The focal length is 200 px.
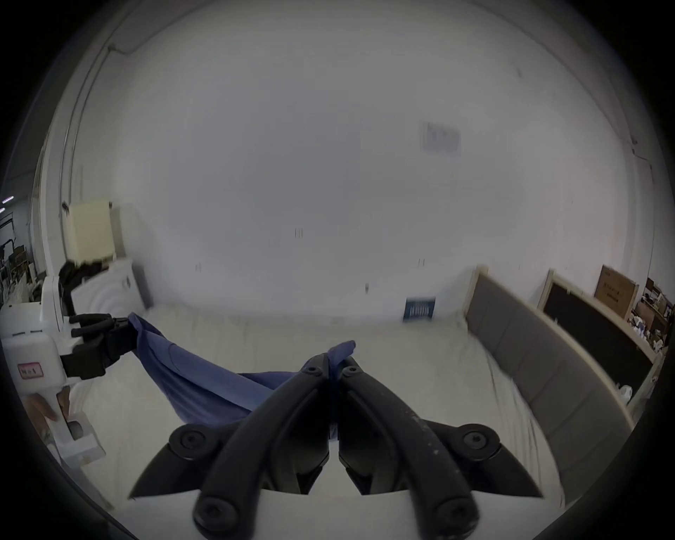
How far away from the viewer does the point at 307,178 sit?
834mm

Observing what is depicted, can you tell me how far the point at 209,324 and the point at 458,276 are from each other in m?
1.382

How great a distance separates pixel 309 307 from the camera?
105.2 centimetres

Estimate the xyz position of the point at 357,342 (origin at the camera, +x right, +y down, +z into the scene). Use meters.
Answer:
(0.089, 0.328, 0.866)

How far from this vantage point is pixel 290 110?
0.716 meters

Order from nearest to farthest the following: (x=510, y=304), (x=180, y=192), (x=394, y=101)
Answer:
(x=510, y=304)
(x=394, y=101)
(x=180, y=192)

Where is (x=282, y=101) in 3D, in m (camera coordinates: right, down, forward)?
(-0.260, -0.798, 0.698)

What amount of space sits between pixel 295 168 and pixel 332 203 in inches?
9.27

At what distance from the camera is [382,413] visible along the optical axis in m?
0.057

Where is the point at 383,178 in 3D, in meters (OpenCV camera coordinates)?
(0.205, -0.415, 0.826)

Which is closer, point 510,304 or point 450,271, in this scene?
point 510,304

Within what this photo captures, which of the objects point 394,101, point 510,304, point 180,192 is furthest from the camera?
point 180,192

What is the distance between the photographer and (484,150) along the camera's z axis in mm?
734

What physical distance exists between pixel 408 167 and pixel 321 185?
411 millimetres

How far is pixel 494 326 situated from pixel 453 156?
81.8cm

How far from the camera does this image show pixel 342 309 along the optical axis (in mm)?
1050

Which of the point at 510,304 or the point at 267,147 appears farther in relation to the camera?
the point at 267,147

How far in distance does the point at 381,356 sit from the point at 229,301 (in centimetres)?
89.2

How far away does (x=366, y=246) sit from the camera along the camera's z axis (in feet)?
3.072

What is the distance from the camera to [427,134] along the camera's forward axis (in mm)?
739

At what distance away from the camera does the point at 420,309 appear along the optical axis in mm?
1041

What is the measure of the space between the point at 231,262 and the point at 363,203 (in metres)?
0.748

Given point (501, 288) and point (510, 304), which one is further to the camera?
point (501, 288)
